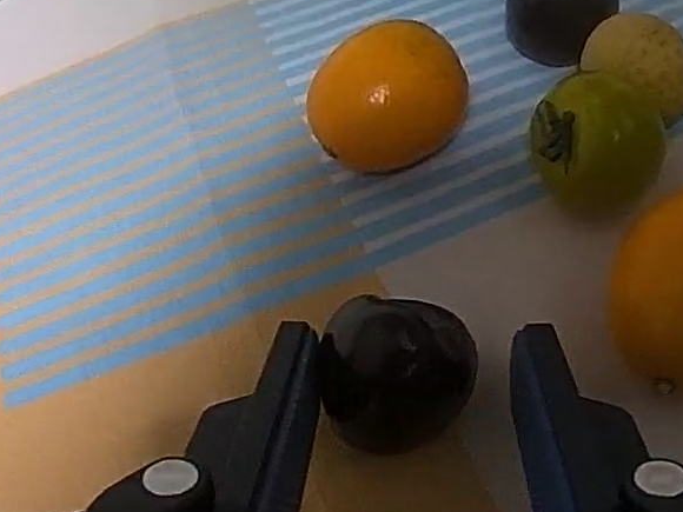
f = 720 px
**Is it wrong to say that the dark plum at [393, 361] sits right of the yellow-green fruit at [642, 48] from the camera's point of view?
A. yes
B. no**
A

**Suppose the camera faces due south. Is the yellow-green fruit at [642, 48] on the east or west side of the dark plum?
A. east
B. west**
B

